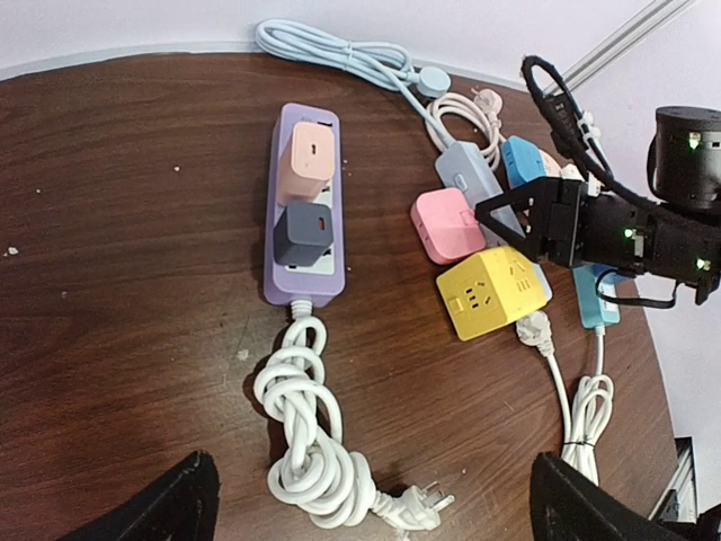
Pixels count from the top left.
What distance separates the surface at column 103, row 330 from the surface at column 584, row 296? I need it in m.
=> Somewhere around 0.482 m.
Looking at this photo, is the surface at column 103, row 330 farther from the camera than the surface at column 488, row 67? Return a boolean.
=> False
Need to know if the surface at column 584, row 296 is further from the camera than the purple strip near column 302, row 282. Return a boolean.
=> True
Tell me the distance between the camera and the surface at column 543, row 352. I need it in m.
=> About 0.353 m from the camera.
